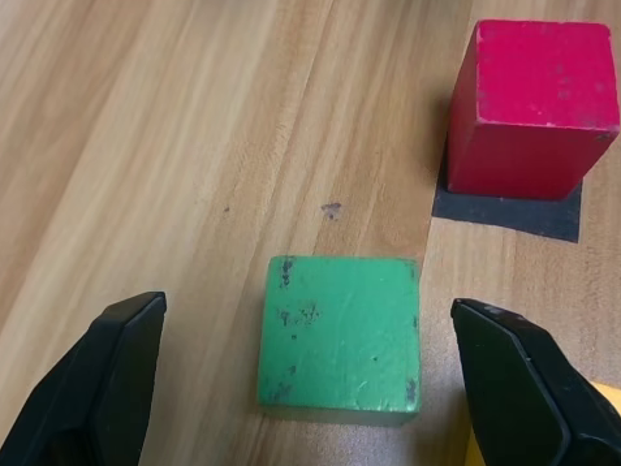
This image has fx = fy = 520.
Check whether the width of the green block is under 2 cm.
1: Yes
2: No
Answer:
2: No
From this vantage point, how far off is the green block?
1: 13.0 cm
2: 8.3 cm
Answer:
1: 13.0 cm
